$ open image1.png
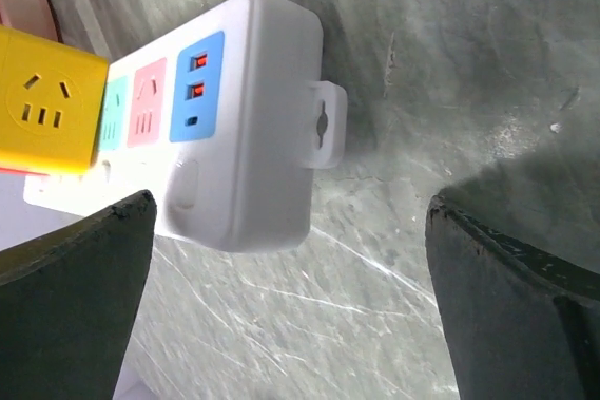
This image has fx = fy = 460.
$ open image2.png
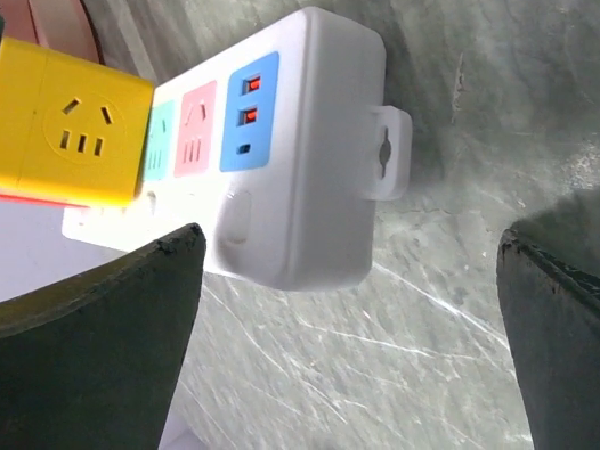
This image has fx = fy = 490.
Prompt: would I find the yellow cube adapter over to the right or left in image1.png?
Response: left

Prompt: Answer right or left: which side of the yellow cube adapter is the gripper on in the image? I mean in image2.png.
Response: right

